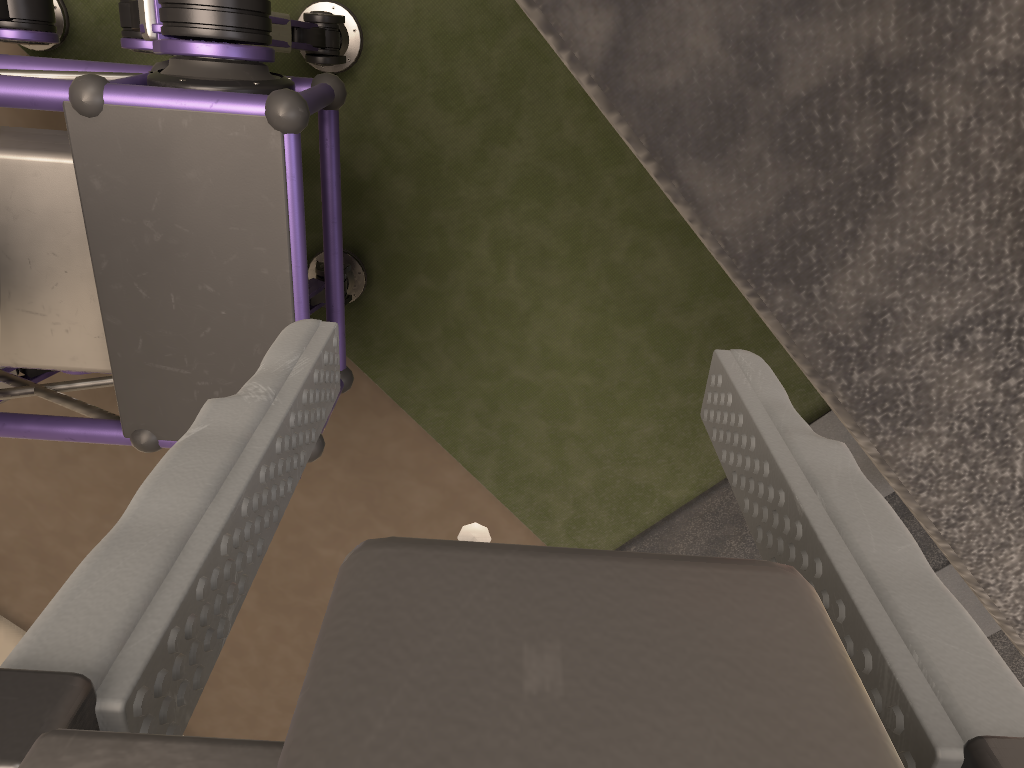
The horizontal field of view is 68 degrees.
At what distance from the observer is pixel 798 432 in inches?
5.21

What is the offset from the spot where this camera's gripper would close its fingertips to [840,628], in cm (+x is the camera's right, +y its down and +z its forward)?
(4.0, 3.5, -6.9)

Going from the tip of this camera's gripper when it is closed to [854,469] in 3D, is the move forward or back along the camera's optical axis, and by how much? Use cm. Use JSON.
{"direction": "back", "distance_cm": 4.5}

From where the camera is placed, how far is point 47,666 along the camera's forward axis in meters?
0.077

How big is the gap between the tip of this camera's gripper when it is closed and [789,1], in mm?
351

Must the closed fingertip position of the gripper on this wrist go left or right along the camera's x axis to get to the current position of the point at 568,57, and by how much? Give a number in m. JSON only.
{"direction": "right", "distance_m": 0.029}

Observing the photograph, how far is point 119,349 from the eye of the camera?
26.49 inches

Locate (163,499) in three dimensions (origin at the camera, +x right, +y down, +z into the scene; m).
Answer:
(-0.047, 0.016, 0.103)

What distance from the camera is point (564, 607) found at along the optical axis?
1.78 inches

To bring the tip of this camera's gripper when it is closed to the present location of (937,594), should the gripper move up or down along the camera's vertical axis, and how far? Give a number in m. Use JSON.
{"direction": "down", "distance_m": 0.030}

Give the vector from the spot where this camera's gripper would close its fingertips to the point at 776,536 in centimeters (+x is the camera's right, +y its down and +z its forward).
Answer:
(4.0, 2.8, -4.6)

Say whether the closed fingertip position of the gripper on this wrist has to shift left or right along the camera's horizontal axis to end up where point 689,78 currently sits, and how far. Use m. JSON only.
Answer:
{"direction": "right", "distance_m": 0.098}

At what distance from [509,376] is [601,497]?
0.303m

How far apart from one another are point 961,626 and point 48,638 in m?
0.104

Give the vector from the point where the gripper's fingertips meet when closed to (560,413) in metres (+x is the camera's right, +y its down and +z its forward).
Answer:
(0.083, 0.055, 1.175)

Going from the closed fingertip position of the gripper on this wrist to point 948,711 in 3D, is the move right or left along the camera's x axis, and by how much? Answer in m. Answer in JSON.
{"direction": "right", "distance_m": 0.044}

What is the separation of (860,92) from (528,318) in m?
0.849

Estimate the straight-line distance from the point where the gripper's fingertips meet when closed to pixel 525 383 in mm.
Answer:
1149

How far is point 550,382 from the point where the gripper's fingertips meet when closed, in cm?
114.9

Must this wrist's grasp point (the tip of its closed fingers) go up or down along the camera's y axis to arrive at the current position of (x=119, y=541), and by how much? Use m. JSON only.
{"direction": "down", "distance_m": 0.023}
